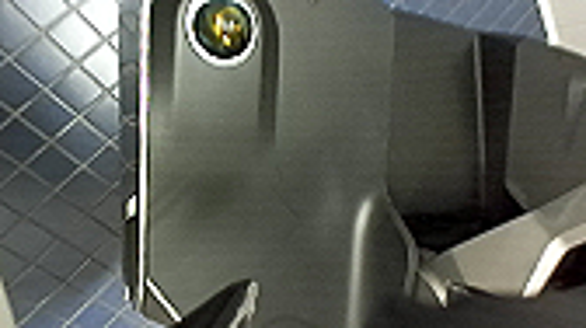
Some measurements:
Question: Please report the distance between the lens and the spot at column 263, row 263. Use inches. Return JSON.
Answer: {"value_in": 10.5}

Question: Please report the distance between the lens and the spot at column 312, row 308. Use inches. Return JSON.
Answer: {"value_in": 11.5}

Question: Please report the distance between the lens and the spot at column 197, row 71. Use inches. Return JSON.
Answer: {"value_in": 9.1}

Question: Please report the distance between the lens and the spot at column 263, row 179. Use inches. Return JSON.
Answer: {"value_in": 10.4}

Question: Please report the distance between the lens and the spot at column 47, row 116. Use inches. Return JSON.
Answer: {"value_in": 17.5}

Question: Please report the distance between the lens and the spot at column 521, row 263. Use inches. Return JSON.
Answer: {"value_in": 9.1}

